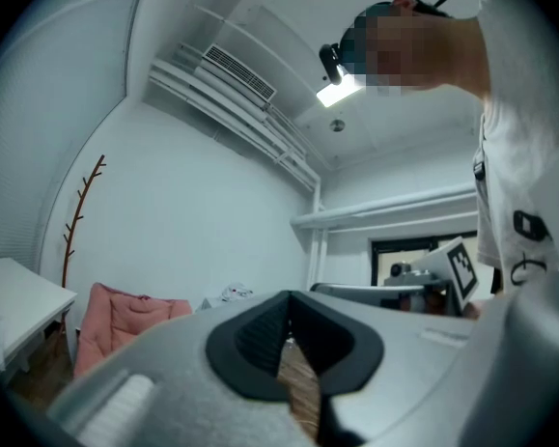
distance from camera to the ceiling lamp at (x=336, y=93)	1.05 metres.
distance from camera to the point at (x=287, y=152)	1.85 metres.
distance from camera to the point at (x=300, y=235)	2.60 metres.
